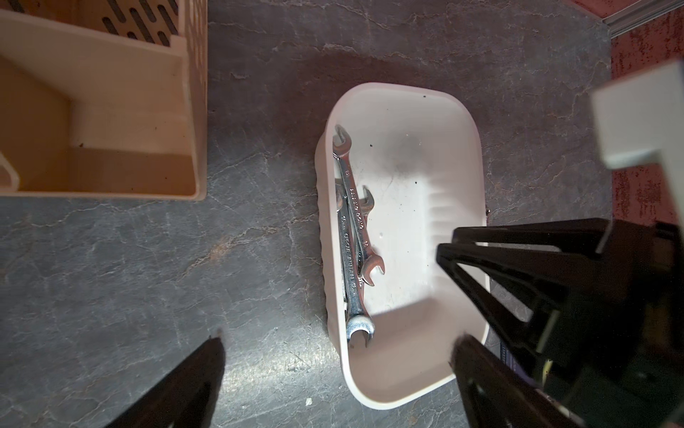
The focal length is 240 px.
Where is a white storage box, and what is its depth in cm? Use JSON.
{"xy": [416, 152], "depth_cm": 28.6}
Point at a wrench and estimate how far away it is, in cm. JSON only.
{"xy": [374, 262], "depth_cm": 25.0}
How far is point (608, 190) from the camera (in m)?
0.48
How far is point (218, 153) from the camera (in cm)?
20.5
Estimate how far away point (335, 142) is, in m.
0.24
